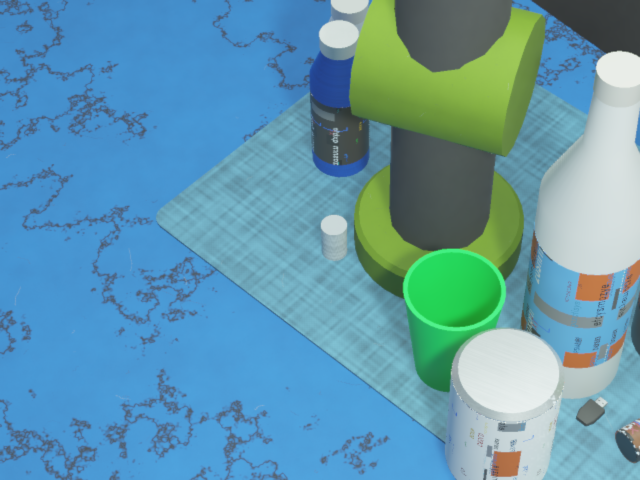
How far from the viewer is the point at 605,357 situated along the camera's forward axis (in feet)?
3.530

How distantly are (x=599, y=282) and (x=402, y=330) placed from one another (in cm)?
19.9

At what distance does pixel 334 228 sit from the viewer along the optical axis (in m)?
1.173

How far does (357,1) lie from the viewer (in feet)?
3.932

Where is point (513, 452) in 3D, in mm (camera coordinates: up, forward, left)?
(-141, 1006, -128)

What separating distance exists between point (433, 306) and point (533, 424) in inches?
6.23

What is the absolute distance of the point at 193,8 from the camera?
4.532 ft

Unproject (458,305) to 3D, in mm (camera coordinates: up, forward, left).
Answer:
(-48, 1116, -102)

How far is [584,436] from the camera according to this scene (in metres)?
1.090

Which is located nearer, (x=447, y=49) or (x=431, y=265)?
(x=447, y=49)

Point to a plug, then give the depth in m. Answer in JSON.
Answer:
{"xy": [591, 411], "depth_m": 1.096}

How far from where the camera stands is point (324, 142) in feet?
4.003

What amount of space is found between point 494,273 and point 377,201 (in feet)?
0.496

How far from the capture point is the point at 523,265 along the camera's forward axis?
118.7 cm

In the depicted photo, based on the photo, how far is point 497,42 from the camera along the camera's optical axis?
99.8 cm

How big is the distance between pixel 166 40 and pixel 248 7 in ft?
0.273

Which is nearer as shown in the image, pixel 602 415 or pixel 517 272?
pixel 602 415

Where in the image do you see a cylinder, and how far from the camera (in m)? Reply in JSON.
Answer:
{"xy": [334, 237], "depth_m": 1.171}

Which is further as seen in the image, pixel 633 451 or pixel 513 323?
pixel 513 323
